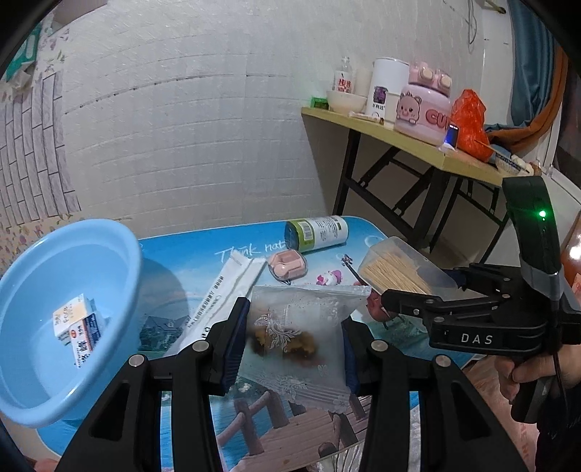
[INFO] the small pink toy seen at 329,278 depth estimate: 274 millimetres
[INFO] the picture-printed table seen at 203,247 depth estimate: 329 millimetres
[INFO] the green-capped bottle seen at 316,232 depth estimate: 318 millimetres
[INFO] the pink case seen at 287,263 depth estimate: 277 millimetres
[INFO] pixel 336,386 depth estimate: 92 millimetres
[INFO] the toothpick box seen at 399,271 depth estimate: 195 millimetres
